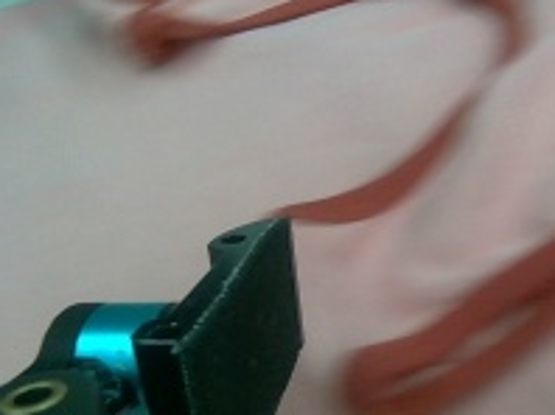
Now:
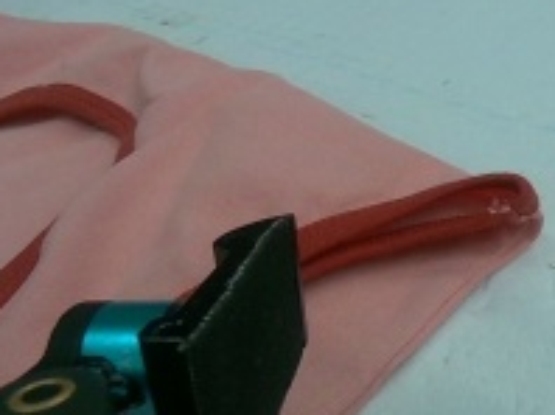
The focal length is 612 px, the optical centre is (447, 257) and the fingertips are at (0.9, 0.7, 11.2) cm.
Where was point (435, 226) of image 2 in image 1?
out of view
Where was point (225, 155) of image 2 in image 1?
out of view
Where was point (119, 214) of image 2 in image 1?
[536, 100]
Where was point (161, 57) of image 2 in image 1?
out of view
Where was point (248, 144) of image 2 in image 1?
out of view
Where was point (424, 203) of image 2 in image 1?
out of view
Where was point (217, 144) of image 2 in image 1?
out of view
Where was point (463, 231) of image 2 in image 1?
out of view
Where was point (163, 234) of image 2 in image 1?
out of view
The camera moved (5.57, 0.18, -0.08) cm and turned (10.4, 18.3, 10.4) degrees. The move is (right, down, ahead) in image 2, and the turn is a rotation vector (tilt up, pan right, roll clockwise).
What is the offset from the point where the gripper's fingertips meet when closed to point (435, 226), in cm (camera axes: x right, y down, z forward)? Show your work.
Same point in image 1: out of view, so can't triangulate
Depth ≈ 16.6 cm
Right of the camera = (x - centre x) · depth / focal length = (435 - 447) · 16.6 / 612 = -0.3 cm
Down from the camera = (y - centre y) · depth / focal length = (226 - 257) · 16.6 / 612 = -0.8 cm
From the fingertips = (right, down, depth) - fingertips = (-0.3, -0.8, 16.6) - (0.9, 0.7, 11.2) = (-1.2, -1.5, 5.4) cm
If I closed now, would that point be between the fingertips? no
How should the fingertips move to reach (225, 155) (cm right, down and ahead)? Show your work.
Same point in image 1: out of view, so can't triangulate
Depth ≈ 17.9 cm
Right of the camera = (x - centre x) · depth / focal length = (225 - 447) · 17.9 / 612 = -6.5 cm
Down from the camera = (y - centre y) · depth / focal length = (155 - 257) · 17.9 / 612 = -3.0 cm
From the fingertips = (right, down, depth) - fingertips = (-6.5, -3.0, 17.9) - (0.9, 0.7, 11.2) = (-7.4, -3.7, 6.7) cm
If I closed now, would that point be between the fingertips? no
